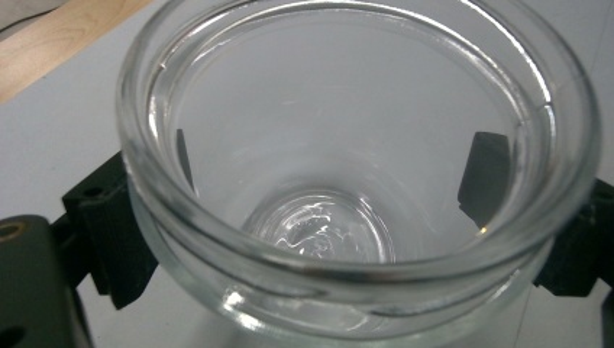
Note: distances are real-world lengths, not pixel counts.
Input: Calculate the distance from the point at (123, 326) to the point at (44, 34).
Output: Roughly 23.9 cm in a straight line.
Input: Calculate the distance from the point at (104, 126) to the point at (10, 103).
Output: Roughly 6.6 cm in a straight line.
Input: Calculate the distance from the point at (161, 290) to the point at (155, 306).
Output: Roughly 0.7 cm in a straight line.
